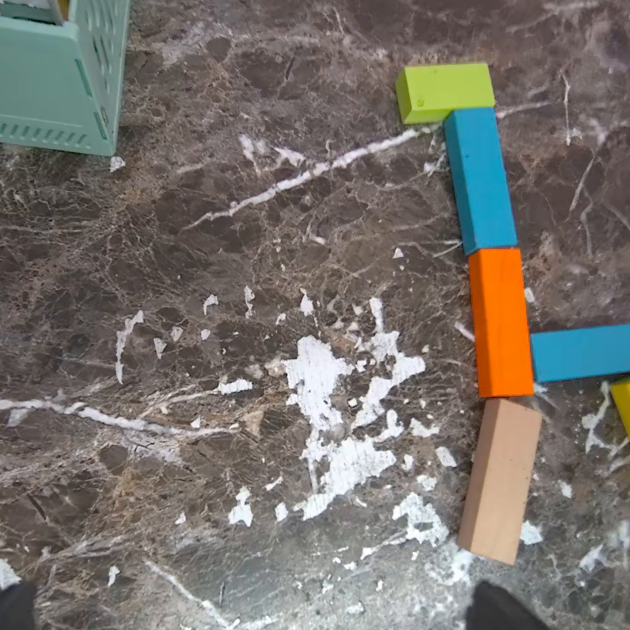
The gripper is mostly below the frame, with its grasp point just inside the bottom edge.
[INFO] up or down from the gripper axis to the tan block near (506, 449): down
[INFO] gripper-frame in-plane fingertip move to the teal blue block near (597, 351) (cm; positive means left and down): [-22.5, 3.7]
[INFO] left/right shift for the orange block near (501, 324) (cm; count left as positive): -15.8
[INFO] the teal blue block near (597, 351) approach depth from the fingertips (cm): 19.6
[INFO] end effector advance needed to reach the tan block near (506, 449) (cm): 15.7
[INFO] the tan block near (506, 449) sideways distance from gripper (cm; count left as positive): -15.6
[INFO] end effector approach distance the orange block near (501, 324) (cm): 19.8
